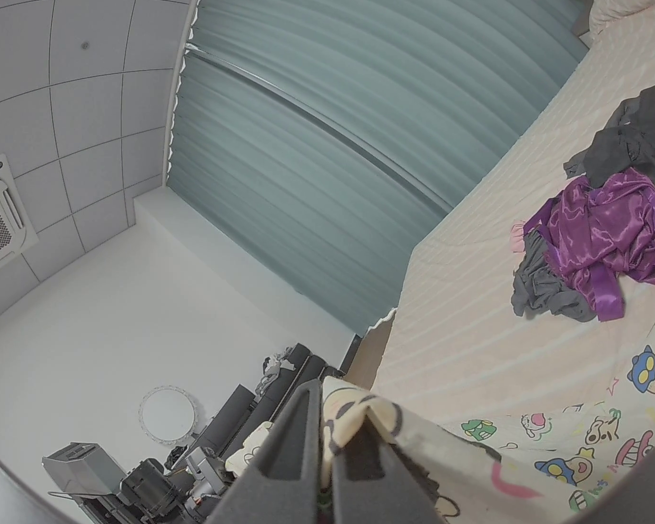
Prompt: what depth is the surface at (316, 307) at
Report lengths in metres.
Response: 2.555 m

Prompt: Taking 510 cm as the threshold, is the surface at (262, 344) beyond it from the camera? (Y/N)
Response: N

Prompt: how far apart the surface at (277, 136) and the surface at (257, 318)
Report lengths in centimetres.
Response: 164.1 cm

